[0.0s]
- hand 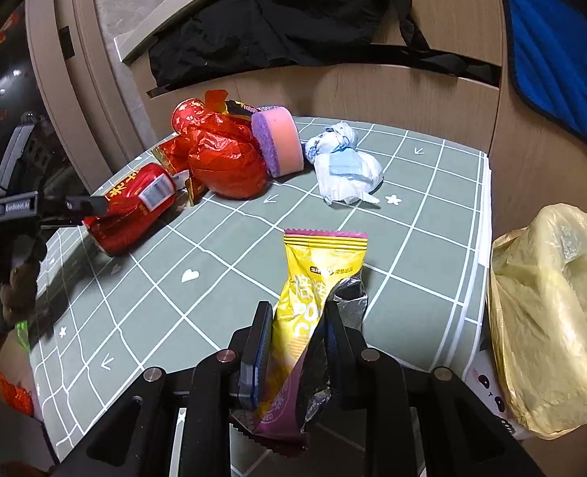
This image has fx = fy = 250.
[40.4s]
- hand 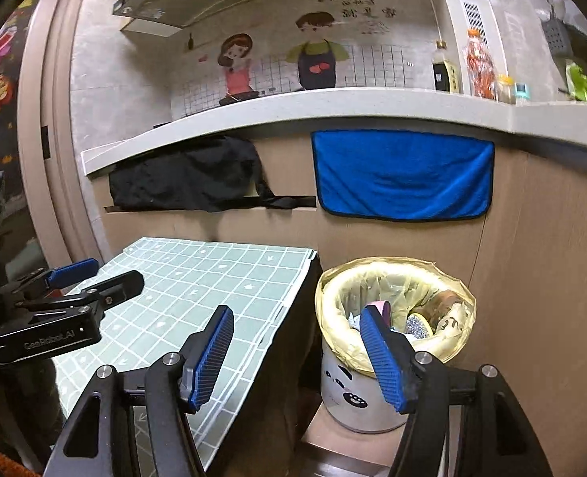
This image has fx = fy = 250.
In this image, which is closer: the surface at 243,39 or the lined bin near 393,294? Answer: The closer one is the lined bin near 393,294.
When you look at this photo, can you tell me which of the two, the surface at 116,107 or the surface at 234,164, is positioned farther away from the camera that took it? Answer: The surface at 116,107 is the more distant one.
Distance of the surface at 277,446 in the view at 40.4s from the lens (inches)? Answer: Roughly 11.0 inches from the viewpoint.
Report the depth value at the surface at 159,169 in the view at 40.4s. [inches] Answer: Its depth is about 23.1 inches.
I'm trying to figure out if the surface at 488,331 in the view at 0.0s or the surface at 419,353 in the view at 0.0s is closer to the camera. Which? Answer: The surface at 419,353 in the view at 0.0s is closer to the camera.
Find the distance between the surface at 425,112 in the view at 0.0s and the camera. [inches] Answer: Around 9.9 inches.
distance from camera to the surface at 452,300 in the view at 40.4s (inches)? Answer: Approximately 12.8 inches.
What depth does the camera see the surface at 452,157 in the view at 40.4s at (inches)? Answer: About 14.3 inches from the camera.
